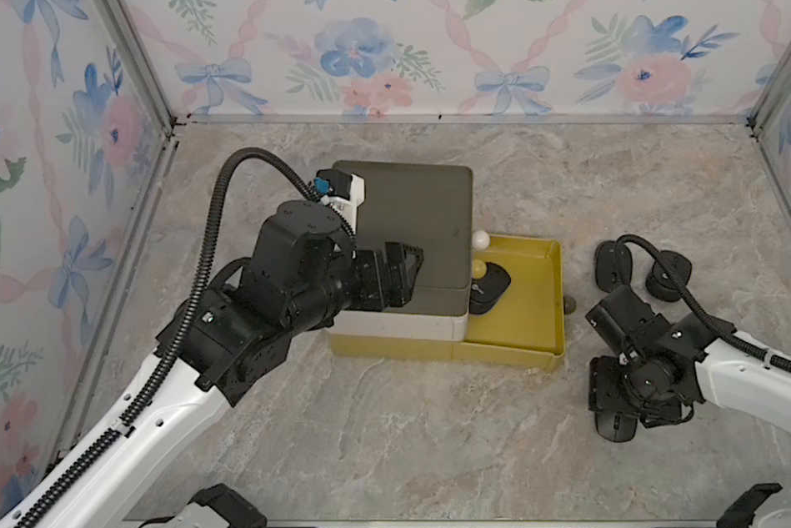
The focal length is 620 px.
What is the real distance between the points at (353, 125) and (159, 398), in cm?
83.1
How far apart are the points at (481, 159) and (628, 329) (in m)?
0.535
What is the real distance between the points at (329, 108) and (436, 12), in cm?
30.9
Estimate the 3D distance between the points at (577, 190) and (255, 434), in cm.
67.0
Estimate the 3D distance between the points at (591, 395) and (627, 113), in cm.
65.6
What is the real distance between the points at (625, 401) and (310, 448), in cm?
42.2
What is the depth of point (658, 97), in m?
1.242
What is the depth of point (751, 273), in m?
1.020
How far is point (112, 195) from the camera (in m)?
1.092
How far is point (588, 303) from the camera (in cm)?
98.6
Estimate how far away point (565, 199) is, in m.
1.117
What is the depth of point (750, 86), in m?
1.217
